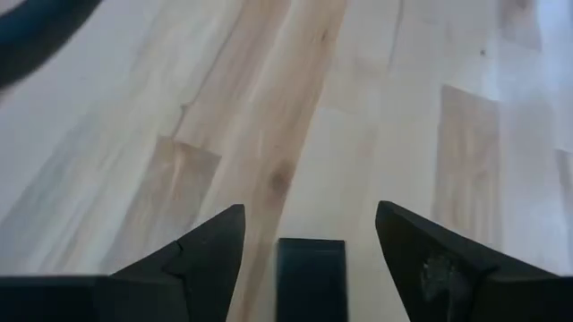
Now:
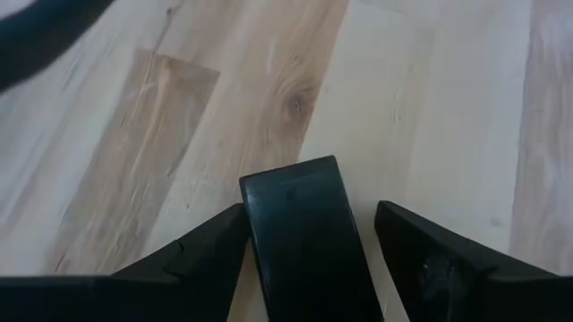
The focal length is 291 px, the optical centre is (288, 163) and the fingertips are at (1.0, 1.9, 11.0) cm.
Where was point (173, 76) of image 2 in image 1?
[186, 158]
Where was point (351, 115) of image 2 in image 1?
[316, 192]
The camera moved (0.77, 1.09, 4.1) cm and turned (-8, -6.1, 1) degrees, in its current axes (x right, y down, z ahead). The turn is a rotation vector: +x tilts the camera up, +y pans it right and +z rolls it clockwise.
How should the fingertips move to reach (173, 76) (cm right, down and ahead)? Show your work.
In image 1: (186, 158)
Lens distortion: small
Without the rotation = (186, 158) rotated by (8, 6.1, -1) degrees = (218, 119)
Disparity in x = 218 - 173 = 45 px
Pixels from centre = 218 - 288 = -70 px
Depth = (focal length * move right - pixels from centre * move ahead) / disparity = (291 * 0.77 - (-70) * 4.1) / 45 = (224.07 - (-287)) / 45 = 511.07 / 45 = 11.4 cm
Right of the camera = (x - centre x) * depth / focal length = (173 - 288) * 11.4 / 291 = -4.5 cm
Down from the camera = (y - centre y) * depth / focal length = (76 - 163) * 11.4 / 291 = -3.4 cm
Offset = (right, down, depth) - fingertips = (-4.5, -3.4, 11.4) - (1.0, 1.9, 11.0) = (-5.5, -5.3, 0.4) cm
If I closed now, would that point be between the fingertips? no
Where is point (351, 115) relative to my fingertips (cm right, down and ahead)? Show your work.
In image 1: (316, 192)
Lens distortion: small
Without the rotation = (316, 192) rotated by (8, 6.1, -1) degrees = (348, 151)
Disparity in y = 151 - 115 = 36 px
Pixels from centre = 151 - 163 = -12 px
Depth = (focal length * move down - pixels from centre * move ahead) / disparity = (291 * 1.09 - (-12) * 4.1) / 36 = (317.19 - (-49.2)) / 36 = 366.39 / 36 = 10.2 cm
Right of the camera = (x - centre x) * depth / focal length = (351 - 288) * 10.2 / 291 = 2.2 cm
Down from the camera = (y - centre y) * depth / focal length = (115 - 163) * 10.2 / 291 = -1.7 cm
Offset = (right, down, depth) - fingertips = (2.2, -1.7, 10.2) - (1.0, 1.9, 11.0) = (1.2, -3.6, -0.8) cm
If I closed now, would that point be between the fingertips? no
